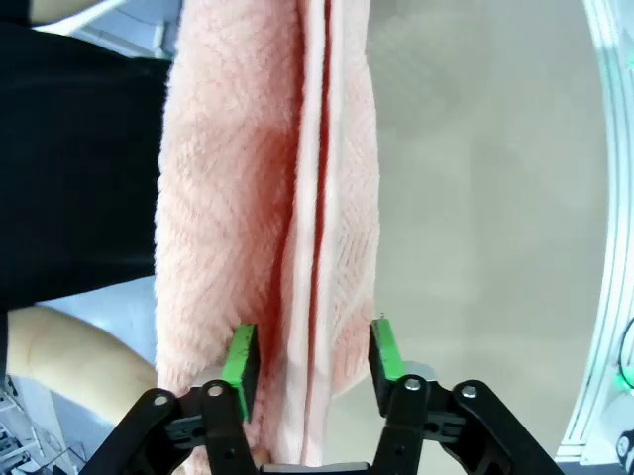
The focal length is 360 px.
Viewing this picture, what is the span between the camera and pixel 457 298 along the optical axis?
48.5cm

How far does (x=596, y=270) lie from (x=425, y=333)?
0.279 metres

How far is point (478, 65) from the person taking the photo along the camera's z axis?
44.7cm

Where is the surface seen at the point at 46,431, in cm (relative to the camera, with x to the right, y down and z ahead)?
(-288.3, 201.3, 265.8)

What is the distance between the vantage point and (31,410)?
2.754 m

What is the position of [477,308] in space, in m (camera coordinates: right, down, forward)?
(0.231, 0.093, 0.475)

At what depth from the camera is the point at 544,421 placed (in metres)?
0.440

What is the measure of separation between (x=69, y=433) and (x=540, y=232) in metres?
3.696

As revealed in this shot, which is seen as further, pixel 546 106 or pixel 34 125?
pixel 546 106

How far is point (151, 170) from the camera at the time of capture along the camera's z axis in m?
0.471

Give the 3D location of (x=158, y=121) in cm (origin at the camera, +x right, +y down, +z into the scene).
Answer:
(-23.0, -17.9, 47.2)

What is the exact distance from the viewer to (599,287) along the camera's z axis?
16.00 inches

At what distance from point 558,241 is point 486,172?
0.473 ft

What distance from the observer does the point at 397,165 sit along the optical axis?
0.502m

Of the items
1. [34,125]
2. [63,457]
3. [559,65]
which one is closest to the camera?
[34,125]

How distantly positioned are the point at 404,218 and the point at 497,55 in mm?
289

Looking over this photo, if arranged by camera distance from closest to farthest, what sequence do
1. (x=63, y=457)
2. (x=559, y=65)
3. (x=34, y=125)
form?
(x=34, y=125) → (x=559, y=65) → (x=63, y=457)

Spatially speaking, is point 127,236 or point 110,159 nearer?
point 110,159

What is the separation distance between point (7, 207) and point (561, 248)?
0.698 meters

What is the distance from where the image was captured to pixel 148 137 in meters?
0.457

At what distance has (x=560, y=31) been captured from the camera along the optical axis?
39.2 centimetres

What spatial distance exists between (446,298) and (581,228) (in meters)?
0.229

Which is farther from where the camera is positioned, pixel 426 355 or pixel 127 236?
pixel 426 355
